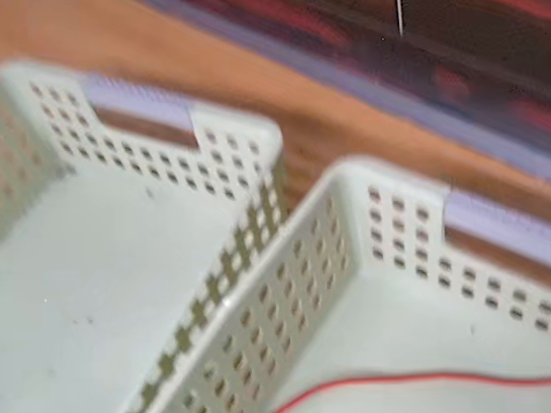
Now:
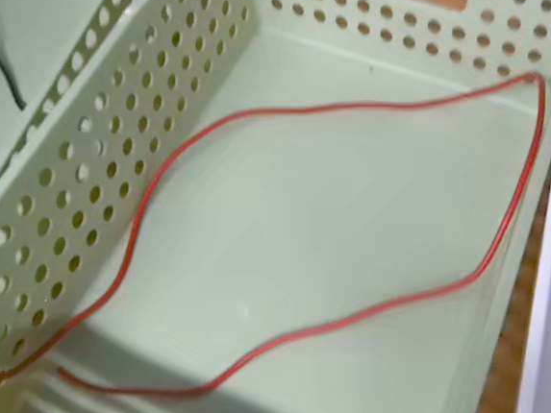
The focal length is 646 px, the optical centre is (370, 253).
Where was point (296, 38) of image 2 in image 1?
[394, 286]
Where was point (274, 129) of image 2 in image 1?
[366, 396]
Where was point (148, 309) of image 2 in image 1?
out of view
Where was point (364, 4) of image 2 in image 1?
[471, 273]
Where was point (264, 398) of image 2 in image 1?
out of view
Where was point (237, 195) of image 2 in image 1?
out of view
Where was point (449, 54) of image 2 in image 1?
out of view
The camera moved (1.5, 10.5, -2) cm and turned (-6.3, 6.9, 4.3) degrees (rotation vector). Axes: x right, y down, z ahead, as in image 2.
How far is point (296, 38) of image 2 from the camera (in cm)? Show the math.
Match in image 1: (394, 286)
Lens distortion: small, but non-square pixels can throw off triangulation
Depth ≈ 41.1 cm
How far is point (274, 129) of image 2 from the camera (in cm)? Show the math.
Match in image 1: (366, 396)
Lens distortion: small, but non-square pixels can throw off triangulation
Depth ≈ 37.9 cm
